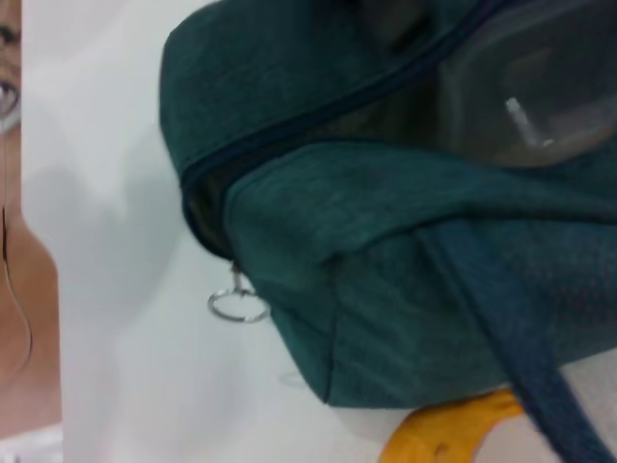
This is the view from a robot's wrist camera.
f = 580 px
Query: How far off is the spot at column 144, row 392 from whoever took this picture?
[A] 329mm
[B] 2949mm
[C] 1419mm
[D] 683mm
Result: [A] 329mm
Query: distance camera the spot at column 202, row 305
[A] 585mm
[B] 348mm
Result: [B] 348mm
Query: The spot at column 86, row 370 — depth?
[A] 340mm
[B] 88mm
[C] 173mm
[D] 45mm
Result: [A] 340mm
Query: Let me know the depth of the spot at column 270, row 359.
[A] 656mm
[B] 326mm
Result: [B] 326mm
Query: Please compute the straight-line distance between the spot at column 202, row 305 and the spot at column 251, row 300.
[A] 30mm
[B] 16mm
[C] 9mm
Result: [A] 30mm
Query: What's farther from the viewpoint: the spot at column 251, row 300 or the spot at column 128, row 207?
[A] the spot at column 128, row 207
[B] the spot at column 251, row 300
Result: [A] the spot at column 128, row 207
